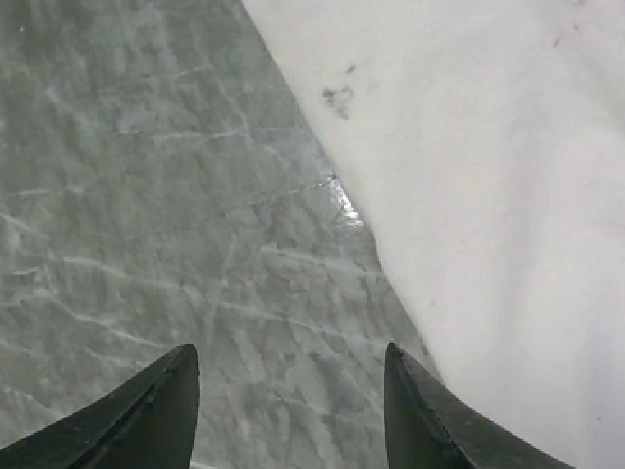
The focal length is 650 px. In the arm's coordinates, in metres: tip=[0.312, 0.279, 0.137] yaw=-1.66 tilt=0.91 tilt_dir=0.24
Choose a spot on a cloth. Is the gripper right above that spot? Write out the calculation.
Cloth: at (563, 123)
Spot straight below the gripper: (412, 322)
Offset right in the image ≈ 0.056 m
Offset up in the image ≈ 0.073 m
Image right, in the arm's axes = (cos(yaw), sin(yaw)) = (cos(-1.66), sin(-1.66)) = (-0.089, -0.996)
Image up, in the arm's axes = (-sin(yaw), cos(yaw)) = (0.996, -0.089)
Move = offset right × image right + offset up × image up = 0.056 × (-0.089, -0.996) + 0.073 × (0.996, -0.089) = (0.068, -0.062) m
New position = tip + move = (0.312, 0.279) + (0.068, -0.062) = (0.380, 0.217) m
Distance to move = √(0.068² + (-0.062)²) = 0.092 m
Lined up (within 0.02 m)? 0.092 ≥ 0.02, so no
